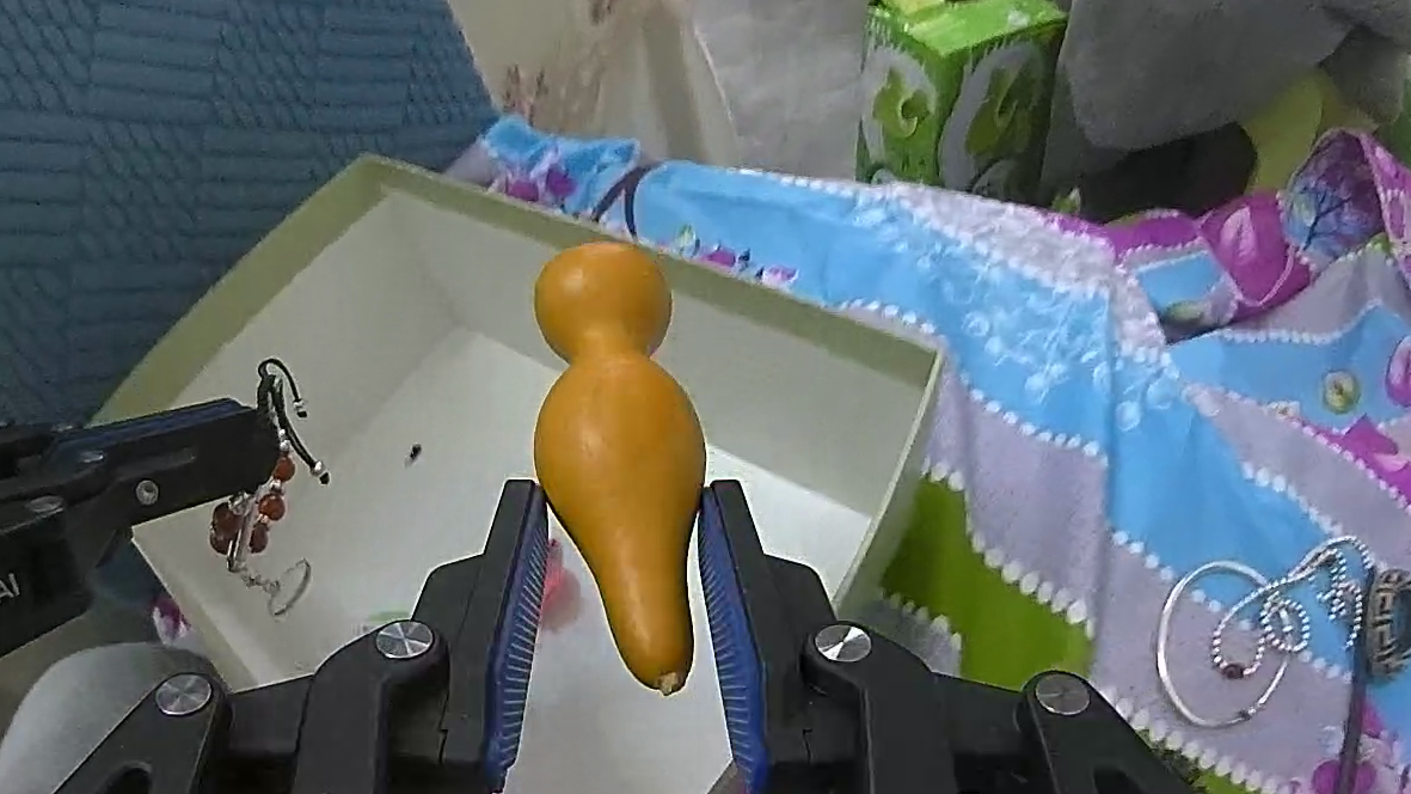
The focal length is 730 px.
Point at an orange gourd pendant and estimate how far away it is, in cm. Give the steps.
Location: (615, 440)
Edge pixels: (535, 468), (704, 468)
Size in the image = 704 - 535 = 169 px
True size ~ 2.7 cm
Depth = focal length * true size / size in the image = 730 * 2.7 / 169 = 11.7 cm
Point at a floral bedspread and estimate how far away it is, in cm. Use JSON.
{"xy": [1159, 397], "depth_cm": 23.3}
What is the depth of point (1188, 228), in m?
0.439
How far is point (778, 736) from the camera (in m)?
0.066
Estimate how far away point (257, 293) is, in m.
0.270
